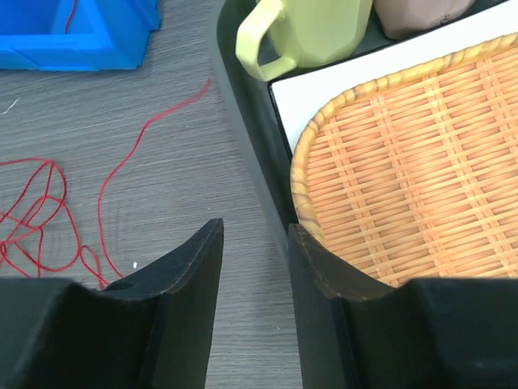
**Question:** can u tell if the green mug at (312, 32) is left or right of gripper
Tell me briefly.
**Answer:** Right, I think.

**Question:** Check which is nearer my gripper tips — the blue bin at (107, 36) or the dark tray at (261, 119). Tell me briefly.
**Answer:** The dark tray.

**Question:** The green mug at (312, 32): how far in front of the fingers, along the direction the hand points? No need to be exact. Tell me briefly.
**Answer:** Looks like 131 millimeters.

